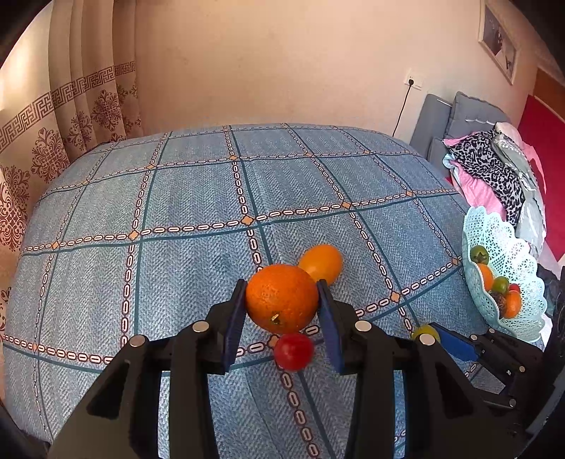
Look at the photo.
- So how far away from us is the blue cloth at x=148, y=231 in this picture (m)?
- Its depth is about 0.195 m.
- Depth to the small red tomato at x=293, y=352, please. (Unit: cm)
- I'd estimate 13.0 cm.
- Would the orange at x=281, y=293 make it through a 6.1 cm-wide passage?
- Yes
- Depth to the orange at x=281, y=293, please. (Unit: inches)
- About 3.8 in.
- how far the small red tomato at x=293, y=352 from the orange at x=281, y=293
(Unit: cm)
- My estimate is 6.3 cm.
